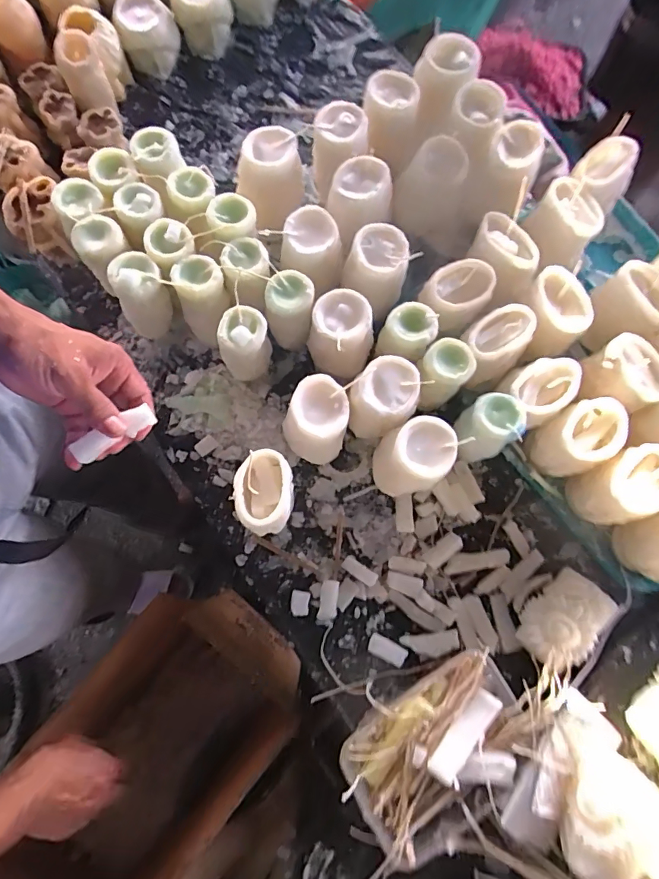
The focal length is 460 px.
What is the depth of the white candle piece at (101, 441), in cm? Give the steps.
Endpoints: (73, 458), (153, 410)
Real span: about 8.1 cm
Apparent span = sqrt((153 - 73)^2 + (458 - 410)^2) = 93 px
Depth = focal length * real span / apparent span = 460 * 8.1 / 93 = 40.1 cm
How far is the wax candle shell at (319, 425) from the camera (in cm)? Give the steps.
Endpoints: (316, 373), (316, 465)
Real span: about 9.7 cm
Apparent span = 465 - 373 = 92 px
Depth = focal length * real span / apparent span = 460 * 9.7 / 92 = 48.5 cm
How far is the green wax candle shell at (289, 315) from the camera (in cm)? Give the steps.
Endpoints: (294, 270), (281, 347)
Real span: about 9.0 cm
Apparent span = sqrt((294 - 281)^2 + (347 - 270)^2) = 78 px
Depth = focal length * real span / apparent span = 460 * 9.0 / 78 = 53.1 cm
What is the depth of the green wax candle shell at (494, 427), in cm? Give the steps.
Endpoints: (453, 427), (525, 427)
Real span: about 7.7 cm
Apparent span = 525 - 453 = 72 px
Depth = focal length * real span / apparent span = 460 * 7.7 / 72 = 49.2 cm
